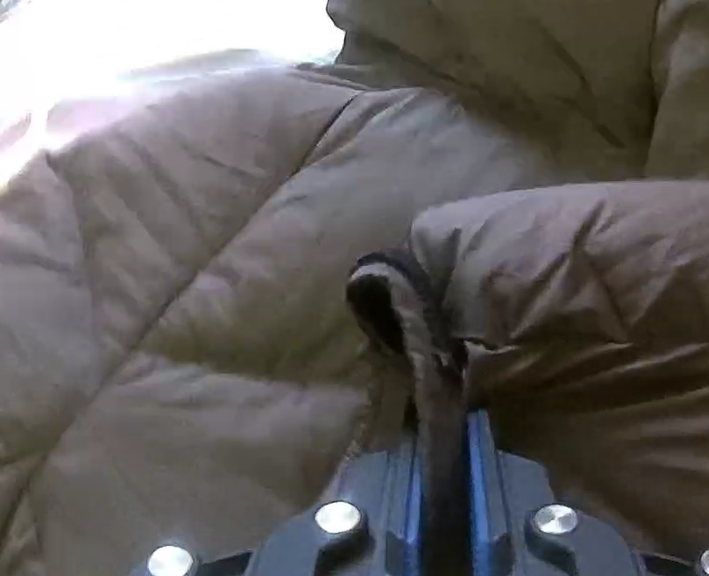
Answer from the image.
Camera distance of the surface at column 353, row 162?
6.2 in.
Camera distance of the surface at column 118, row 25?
11.2 in.
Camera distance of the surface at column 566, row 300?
4.4 in.
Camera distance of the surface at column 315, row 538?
2.7 in.
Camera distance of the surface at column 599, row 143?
5.8 in.
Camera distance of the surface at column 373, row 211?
5.8 in.
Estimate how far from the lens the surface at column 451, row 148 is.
5.9 in.
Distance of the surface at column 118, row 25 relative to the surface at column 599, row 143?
11.2 in.
